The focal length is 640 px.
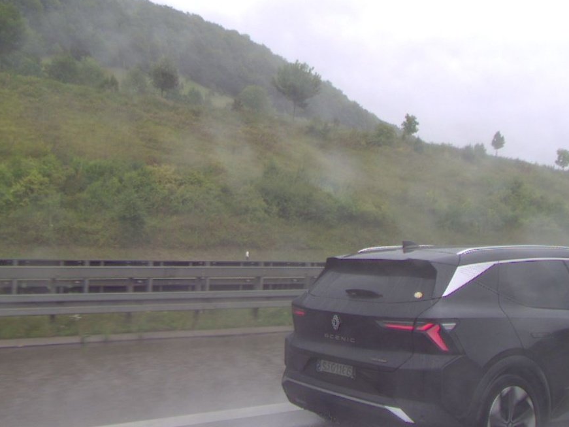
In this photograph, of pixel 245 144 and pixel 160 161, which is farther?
pixel 245 144

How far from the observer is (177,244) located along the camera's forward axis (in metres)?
36.2

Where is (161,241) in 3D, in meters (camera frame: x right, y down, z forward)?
(-6.96, 1.53, 35.71)

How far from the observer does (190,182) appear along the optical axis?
137 feet

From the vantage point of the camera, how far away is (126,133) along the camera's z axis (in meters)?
51.6

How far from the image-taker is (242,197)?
43446 millimetres

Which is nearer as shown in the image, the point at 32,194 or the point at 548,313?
the point at 548,313

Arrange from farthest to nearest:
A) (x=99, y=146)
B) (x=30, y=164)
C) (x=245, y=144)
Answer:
(x=245, y=144) > (x=99, y=146) > (x=30, y=164)

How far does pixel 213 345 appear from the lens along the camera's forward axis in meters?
3.22

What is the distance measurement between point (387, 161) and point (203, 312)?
231ft

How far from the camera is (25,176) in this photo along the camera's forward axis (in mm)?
35031

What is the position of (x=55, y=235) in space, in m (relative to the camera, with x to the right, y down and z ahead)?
(-11.88, 1.08, 32.23)

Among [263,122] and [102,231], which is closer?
[102,231]

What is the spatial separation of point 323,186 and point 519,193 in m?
32.8

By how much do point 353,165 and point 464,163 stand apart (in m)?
23.0

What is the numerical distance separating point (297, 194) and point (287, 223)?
10.7 feet

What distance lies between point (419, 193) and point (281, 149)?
43.5ft

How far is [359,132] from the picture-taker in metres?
79.9

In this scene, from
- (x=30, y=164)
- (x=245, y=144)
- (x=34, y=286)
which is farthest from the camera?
(x=245, y=144)

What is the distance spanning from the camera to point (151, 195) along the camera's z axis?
38.5 m

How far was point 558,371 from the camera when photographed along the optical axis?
4.62 meters

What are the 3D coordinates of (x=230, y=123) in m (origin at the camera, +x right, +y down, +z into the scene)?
(-5.50, -8.53, 64.00)

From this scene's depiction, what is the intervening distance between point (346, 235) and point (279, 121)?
29.3 m
